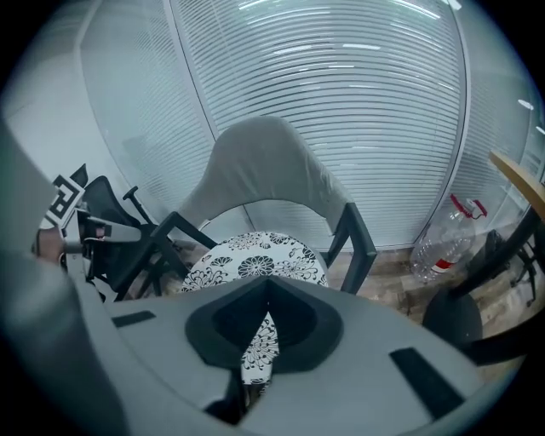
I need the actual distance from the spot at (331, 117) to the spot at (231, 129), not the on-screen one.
Around 31.9 centimeters
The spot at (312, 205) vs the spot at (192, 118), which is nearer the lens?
The spot at (312, 205)
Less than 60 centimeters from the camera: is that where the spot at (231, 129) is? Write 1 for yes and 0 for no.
1
